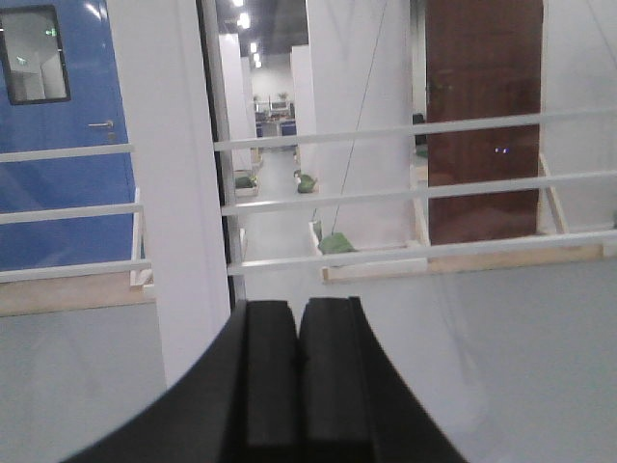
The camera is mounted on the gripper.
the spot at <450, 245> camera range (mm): 520
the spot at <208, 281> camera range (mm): 486
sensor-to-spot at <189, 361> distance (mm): 512
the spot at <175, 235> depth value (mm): 487
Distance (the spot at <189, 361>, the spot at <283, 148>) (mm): 256
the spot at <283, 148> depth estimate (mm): 538
